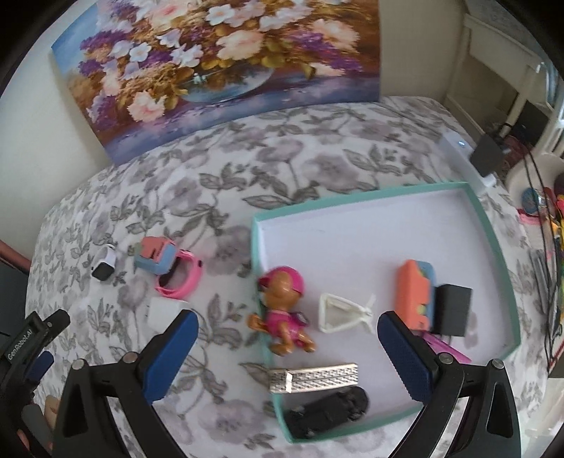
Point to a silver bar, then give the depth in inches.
(313, 377), 6.2 in
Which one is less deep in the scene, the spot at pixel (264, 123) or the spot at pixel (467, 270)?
The spot at pixel (467, 270)
